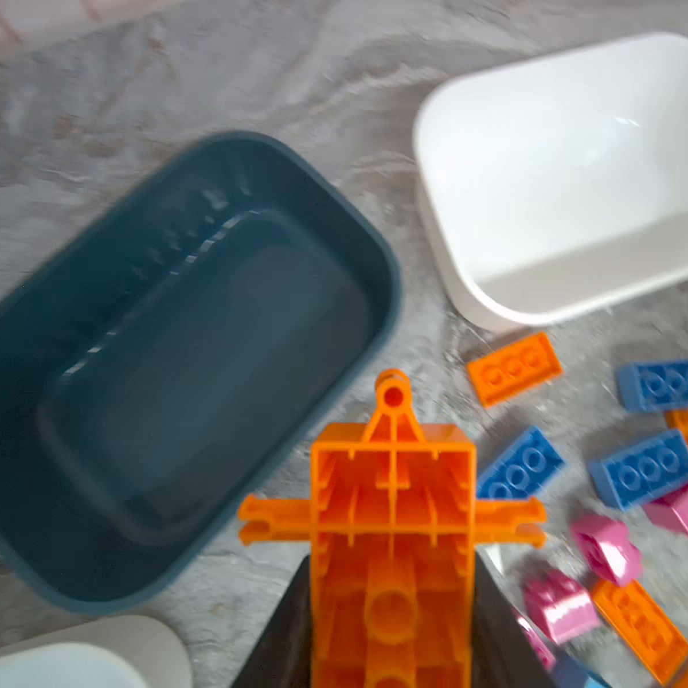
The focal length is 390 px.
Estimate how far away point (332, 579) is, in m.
0.076
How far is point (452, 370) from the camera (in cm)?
28.7
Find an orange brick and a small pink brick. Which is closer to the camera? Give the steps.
Orange brick: pixel (524, 364), depth ≈ 28.3 cm
Small pink brick: pixel (601, 534), depth ≈ 24.4 cm
Depths: 24.4 < 28.3
Answer: small pink brick
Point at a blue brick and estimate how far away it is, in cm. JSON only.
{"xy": [658, 385], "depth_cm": 27.8}
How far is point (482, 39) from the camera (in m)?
0.345
